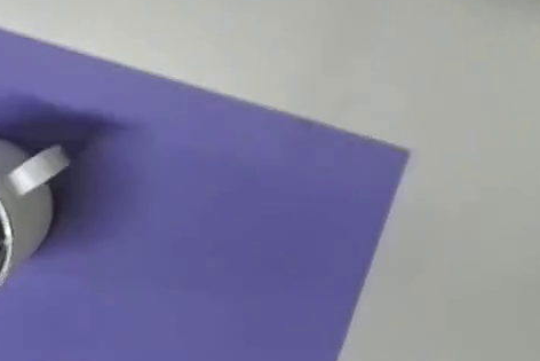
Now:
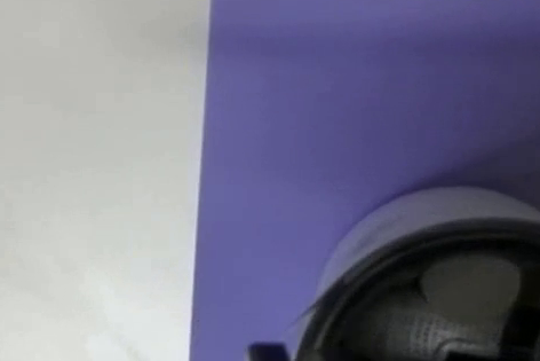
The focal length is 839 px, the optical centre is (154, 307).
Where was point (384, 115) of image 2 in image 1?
out of view
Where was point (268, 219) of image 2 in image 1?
out of view
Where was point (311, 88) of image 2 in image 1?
out of view
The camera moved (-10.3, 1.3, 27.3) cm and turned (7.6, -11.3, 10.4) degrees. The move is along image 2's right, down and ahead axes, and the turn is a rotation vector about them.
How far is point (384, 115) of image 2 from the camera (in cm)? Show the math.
Match in image 1: out of view, so can't triangulate
Estimated depth ≈ 27.6 cm
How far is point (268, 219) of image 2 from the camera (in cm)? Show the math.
Match in image 1: out of view, so can't triangulate
Estimated depth ≈ 29.2 cm
